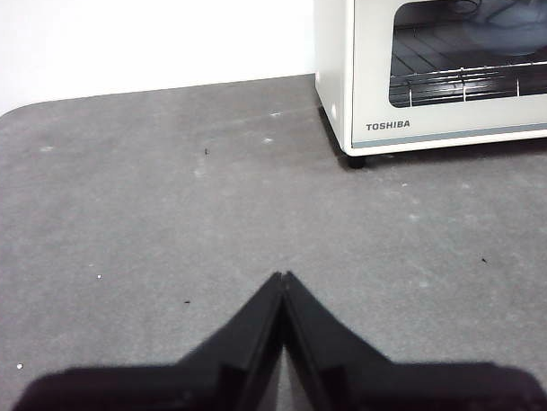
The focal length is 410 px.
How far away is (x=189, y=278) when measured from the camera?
1.011ft

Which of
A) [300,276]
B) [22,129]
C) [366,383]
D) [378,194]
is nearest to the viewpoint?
[366,383]

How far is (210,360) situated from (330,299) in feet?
0.681

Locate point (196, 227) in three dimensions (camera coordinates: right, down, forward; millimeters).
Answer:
(-68, 19, 361)

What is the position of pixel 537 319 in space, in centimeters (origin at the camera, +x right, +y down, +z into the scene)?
(16.3, 7.1, 25.0)

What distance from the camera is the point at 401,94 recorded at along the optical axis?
1.196ft

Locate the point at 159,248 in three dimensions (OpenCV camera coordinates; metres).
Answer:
(-0.095, 0.036, 0.341)

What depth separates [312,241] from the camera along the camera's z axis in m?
0.332

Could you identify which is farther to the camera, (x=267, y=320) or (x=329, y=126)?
(x=329, y=126)

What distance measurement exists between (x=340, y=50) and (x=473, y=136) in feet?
0.507

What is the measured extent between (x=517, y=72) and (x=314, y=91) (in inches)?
12.48

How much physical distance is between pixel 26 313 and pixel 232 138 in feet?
0.981

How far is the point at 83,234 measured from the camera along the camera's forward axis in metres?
0.368

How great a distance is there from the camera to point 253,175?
43.0cm

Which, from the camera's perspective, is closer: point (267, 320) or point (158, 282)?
point (267, 320)

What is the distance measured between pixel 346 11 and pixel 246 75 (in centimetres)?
40.1

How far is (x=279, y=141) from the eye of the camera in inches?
19.38

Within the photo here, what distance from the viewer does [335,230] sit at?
0.341 metres

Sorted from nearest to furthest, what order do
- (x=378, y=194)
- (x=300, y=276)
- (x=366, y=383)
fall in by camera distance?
(x=366, y=383), (x=300, y=276), (x=378, y=194)

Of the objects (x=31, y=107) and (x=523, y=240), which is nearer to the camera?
(x=523, y=240)

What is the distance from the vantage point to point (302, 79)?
2.247ft

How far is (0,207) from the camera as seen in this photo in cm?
41.9

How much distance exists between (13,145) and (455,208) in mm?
548
